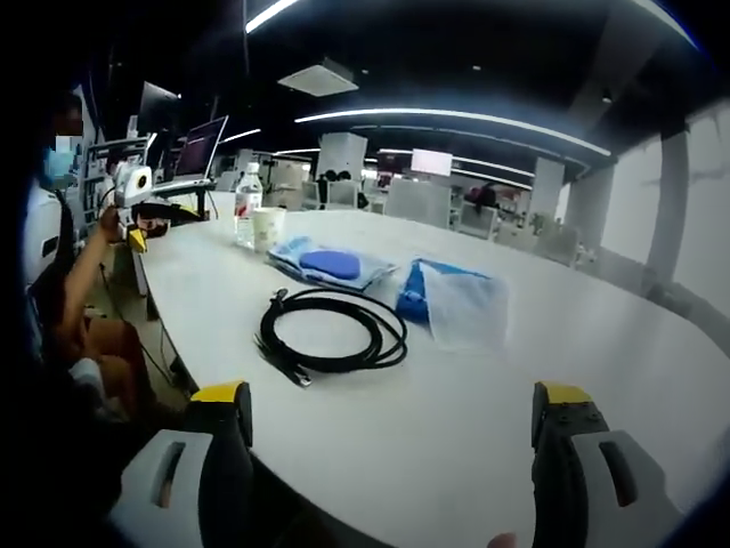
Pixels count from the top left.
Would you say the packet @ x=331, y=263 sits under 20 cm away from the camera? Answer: No.
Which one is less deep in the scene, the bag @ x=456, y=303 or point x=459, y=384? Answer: Point x=459, y=384.
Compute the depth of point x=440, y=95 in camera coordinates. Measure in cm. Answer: About 298.4 cm.
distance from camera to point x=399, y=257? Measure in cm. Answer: About 54.4 cm.
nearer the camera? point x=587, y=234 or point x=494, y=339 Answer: Point x=494, y=339.
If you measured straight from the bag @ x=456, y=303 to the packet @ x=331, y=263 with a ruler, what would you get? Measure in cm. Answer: About 21.0 cm.
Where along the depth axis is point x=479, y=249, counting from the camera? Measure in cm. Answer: About 82.9 cm.
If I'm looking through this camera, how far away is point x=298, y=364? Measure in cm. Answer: About 18.2 cm.
